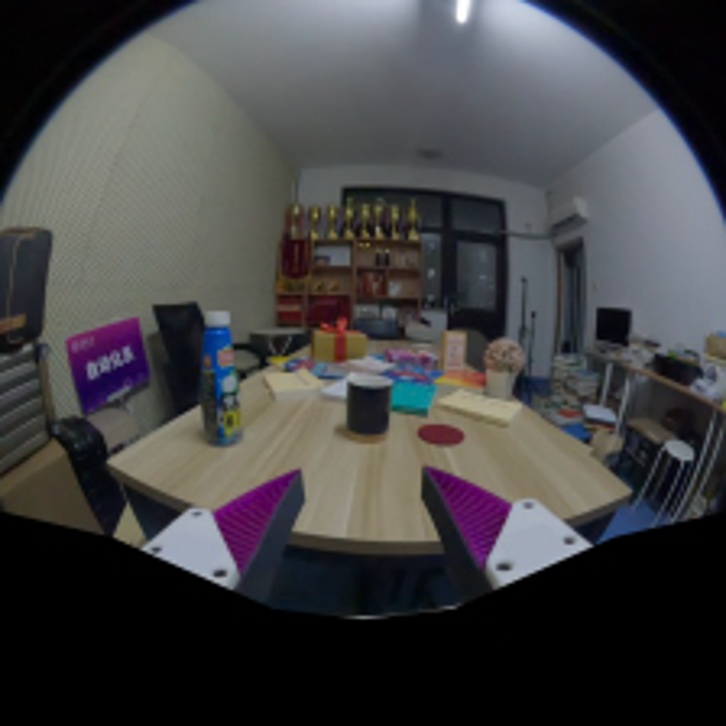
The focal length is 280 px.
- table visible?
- Yep
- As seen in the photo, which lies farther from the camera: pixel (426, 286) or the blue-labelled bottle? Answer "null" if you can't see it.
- I'd go with pixel (426, 286).
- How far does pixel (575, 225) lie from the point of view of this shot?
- 259.5 centimetres.
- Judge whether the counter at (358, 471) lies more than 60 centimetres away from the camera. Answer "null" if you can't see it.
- Nope
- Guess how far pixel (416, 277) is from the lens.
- The camera is 349.3 centimetres from pixel (416, 277).
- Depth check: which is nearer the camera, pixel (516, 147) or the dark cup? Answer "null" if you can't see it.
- The dark cup, I think.
